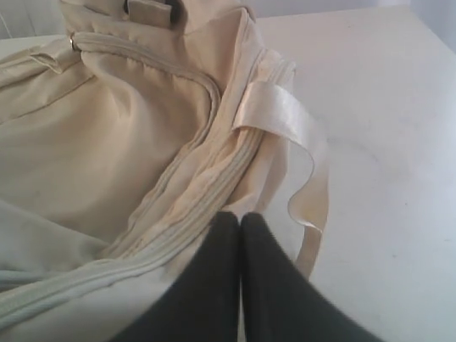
Which way is the bag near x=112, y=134 from the fingertips, left or right, and how far?
It comes to 0.105 meters to the left.
Relative to the hand, does the strap near x=268, y=109 fall on the left or right?
That's right.
How far ahead of the fingertips is the strap near x=268, y=109, measured along the gripper's pointing direction?
0.139 meters or so.
What's the approach-axis offset to the bag from the fingertips?
It's 0.239 meters.
